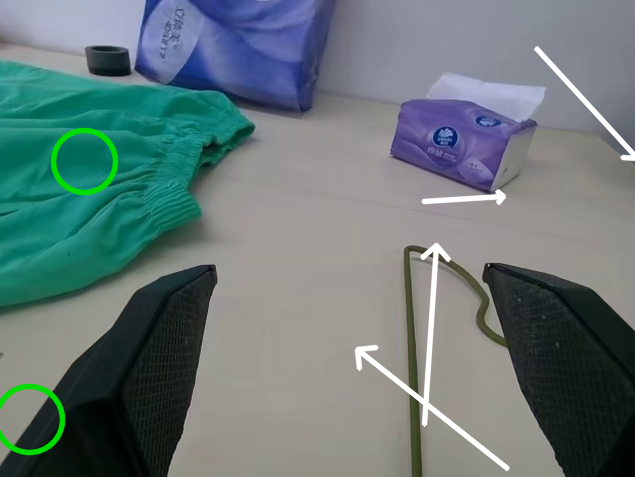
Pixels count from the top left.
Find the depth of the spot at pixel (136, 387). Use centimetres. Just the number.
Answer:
6.0
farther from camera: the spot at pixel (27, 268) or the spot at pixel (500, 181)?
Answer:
spot at pixel (500, 181)
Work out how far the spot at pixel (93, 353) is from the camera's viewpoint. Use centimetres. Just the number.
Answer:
6.2
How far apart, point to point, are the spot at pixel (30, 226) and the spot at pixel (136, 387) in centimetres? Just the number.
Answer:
21.9
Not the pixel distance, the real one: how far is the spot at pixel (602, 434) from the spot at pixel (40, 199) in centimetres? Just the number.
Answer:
31.0
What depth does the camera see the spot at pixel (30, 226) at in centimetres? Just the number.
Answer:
22.6
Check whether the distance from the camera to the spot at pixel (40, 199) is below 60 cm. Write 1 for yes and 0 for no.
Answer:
1
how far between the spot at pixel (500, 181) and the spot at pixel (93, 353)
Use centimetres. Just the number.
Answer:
41.0
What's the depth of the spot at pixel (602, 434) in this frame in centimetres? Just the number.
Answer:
6.4
